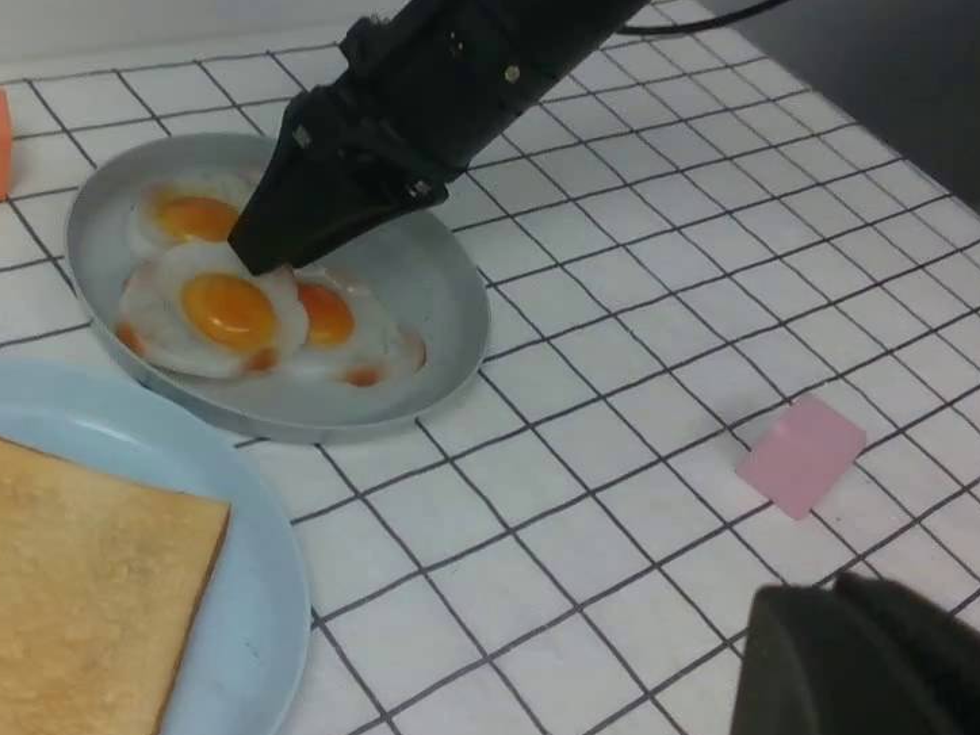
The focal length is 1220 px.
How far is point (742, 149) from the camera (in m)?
0.89
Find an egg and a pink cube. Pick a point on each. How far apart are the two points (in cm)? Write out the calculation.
Egg: pixel (211, 318), depth ≈ 54.0 cm
Pink cube: pixel (807, 451), depth ≈ 57.0 cm
Offset across the image ≈ 28.0 cm
Depth offset = 57.0 − 54.0 = 3.0 cm
Distance = √(offset across the image² + depth offset²) = √(28.0² + 3.0²) = 28.2 cm
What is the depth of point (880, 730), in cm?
8.7
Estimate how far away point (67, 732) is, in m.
0.36
